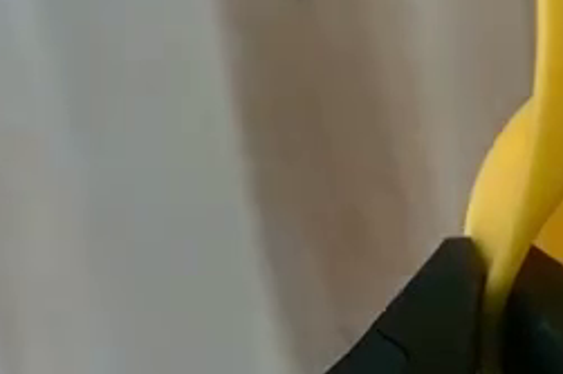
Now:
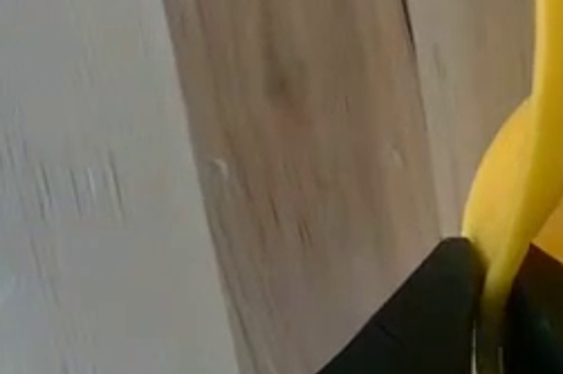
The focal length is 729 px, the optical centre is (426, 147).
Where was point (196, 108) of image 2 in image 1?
[229, 8]
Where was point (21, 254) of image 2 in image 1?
[85, 130]
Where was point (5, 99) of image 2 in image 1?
[81, 3]
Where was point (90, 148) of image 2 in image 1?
[145, 42]
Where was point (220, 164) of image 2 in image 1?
[247, 54]
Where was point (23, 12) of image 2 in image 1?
out of view
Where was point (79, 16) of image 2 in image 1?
out of view
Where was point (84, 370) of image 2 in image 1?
[130, 231]
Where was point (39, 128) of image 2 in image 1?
[106, 26]
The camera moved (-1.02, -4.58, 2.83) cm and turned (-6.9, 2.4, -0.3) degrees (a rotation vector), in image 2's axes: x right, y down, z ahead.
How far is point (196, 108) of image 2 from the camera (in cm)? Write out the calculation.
In image 1: (229, 8)
Lens distortion: small
With the camera's turn undone = (229, 8) rotated by (6.9, -2.4, 0.3) degrees = (190, -89)
Disparity in y = -89 - 108 = -197 px
Pixels from centre = -89 - 147 = -236 px
Depth = (focal length * move down - pixels from centre * move ahead) / disparity = (729 * (-4.58) - (-236) * 2.83) / (-197) = (-3338.82 - (-667.88)) / (-197) = -2670.94 / (-197) = 13.6 cm
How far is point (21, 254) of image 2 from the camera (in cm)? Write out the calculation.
In image 1: (85, 130)
Lens distortion: small
With the camera's turn undone = (85, 130) rotated by (6.9, -2.4, 0.3) degrees = (44, 38)
Disparity in y = 38 - 254 = -216 px
Pixels from centre = 38 - 147 = -109 px
Depth = (focal length * move down - pixels from centre * move ahead) / disparity = (729 * (-4.58) - (-109) * 2.83) / (-216) = (-3338.82 - (-308.47)) / (-216) = -3030.35 / (-216) = 14.0 cm
